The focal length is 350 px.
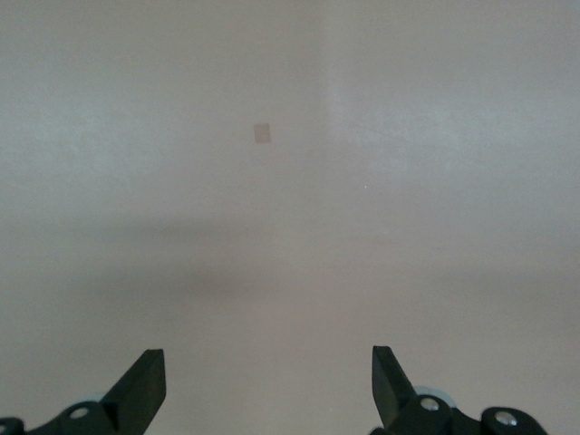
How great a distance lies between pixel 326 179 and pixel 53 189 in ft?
1.436

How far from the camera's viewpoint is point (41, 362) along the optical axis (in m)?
0.604

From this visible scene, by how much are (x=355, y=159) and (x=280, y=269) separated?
20.9 cm

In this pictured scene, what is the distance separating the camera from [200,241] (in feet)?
1.851

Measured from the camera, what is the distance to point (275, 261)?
56.5cm

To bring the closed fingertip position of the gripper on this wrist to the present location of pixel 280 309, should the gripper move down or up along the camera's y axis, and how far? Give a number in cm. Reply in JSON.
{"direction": "down", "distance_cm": 8.2}

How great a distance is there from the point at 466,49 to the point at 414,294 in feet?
1.237

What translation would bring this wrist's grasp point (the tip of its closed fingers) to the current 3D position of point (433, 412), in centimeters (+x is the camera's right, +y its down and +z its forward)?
(5.1, -0.8, -6.5)

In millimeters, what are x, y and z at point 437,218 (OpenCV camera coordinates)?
(225, -4, 546)

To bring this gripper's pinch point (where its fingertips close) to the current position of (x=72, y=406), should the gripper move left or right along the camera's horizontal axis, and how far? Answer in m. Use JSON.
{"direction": "left", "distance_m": 0.056}

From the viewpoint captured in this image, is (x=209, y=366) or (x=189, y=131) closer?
(x=189, y=131)

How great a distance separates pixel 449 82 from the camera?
0.515 m

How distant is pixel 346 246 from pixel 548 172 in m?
0.327

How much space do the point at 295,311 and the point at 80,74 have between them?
0.498 m

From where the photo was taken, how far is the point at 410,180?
53.8 centimetres

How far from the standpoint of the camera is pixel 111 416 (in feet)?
0.361

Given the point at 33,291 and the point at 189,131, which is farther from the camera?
the point at 33,291

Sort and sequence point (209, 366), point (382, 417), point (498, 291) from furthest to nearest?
point (209, 366) → point (498, 291) → point (382, 417)

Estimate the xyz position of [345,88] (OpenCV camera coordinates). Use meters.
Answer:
(0.079, -0.198, 0.521)

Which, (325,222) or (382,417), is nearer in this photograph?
(382,417)

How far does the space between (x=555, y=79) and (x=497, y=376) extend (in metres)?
0.475

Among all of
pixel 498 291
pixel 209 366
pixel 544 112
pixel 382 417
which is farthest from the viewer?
pixel 209 366

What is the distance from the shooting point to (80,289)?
1.911ft

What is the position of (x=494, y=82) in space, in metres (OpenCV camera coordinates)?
(0.297, -0.204, 0.513)

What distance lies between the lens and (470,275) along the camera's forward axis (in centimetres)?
55.8

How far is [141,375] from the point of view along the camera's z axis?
0.417ft

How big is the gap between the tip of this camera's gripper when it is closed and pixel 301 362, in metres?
0.461
